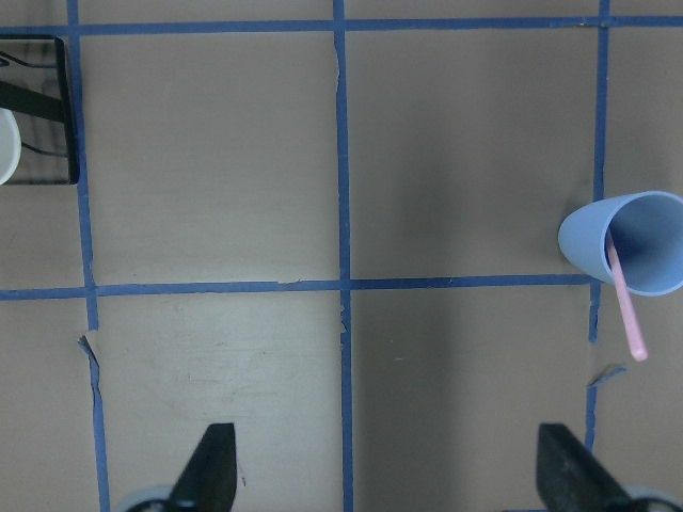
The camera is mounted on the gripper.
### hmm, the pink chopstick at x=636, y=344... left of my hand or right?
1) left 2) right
2) right

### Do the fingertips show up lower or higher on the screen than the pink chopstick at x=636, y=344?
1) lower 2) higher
1) lower

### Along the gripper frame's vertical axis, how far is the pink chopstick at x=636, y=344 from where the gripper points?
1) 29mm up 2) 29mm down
2) 29mm down

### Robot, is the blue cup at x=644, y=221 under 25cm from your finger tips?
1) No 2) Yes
1) No

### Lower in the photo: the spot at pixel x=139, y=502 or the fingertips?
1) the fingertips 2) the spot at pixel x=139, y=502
2) the spot at pixel x=139, y=502

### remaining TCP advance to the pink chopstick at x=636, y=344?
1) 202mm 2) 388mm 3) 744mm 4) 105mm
1) 202mm

